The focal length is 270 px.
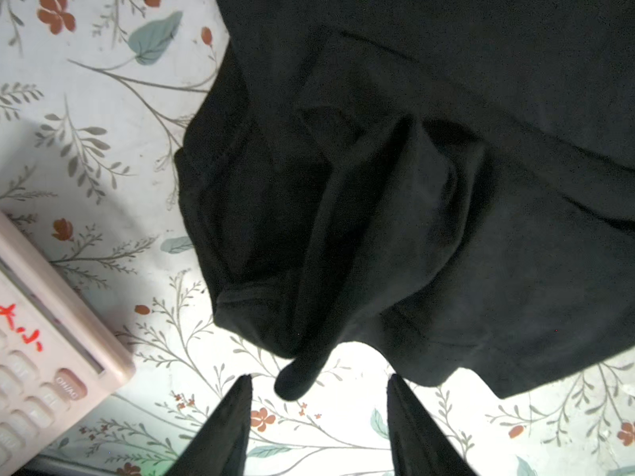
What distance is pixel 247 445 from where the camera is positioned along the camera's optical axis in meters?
0.089

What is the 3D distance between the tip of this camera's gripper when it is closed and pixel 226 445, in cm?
3.4

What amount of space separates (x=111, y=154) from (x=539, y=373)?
9.95 inches

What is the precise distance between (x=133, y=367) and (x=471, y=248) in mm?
155

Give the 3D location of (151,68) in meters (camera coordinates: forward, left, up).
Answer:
(0.141, 0.088, 0.084)

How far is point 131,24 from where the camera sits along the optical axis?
5.45 inches

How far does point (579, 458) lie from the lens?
0.587 feet

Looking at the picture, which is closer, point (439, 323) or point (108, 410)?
point (439, 323)

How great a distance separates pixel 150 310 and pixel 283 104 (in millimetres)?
134

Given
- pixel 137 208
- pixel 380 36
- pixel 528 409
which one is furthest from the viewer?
pixel 528 409

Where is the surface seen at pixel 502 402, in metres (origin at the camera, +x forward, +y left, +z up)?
(0.172, -0.120, -0.100)

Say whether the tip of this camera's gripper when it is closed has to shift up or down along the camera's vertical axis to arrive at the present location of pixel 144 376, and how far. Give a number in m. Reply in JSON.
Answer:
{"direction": "down", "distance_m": 0.029}

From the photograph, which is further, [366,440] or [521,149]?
[366,440]

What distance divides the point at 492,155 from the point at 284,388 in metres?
0.122

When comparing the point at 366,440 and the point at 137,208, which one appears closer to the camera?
the point at 137,208

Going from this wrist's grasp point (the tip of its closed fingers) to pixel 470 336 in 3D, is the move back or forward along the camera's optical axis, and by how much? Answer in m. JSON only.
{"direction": "forward", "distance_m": 0.034}

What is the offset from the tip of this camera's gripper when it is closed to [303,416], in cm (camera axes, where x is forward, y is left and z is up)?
(7.7, 0.8, -5.6)

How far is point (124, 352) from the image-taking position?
0.397 feet

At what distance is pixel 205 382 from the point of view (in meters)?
0.166

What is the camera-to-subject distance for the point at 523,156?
0.124 m

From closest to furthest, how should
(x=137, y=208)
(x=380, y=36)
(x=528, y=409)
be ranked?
(x=380, y=36), (x=137, y=208), (x=528, y=409)

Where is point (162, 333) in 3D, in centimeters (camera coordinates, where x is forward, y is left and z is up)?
(16.1, 9.4, -5.4)

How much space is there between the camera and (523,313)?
118 millimetres

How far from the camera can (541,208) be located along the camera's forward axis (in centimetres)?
10.3

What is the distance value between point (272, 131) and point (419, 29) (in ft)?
0.270

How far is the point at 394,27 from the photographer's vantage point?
124mm
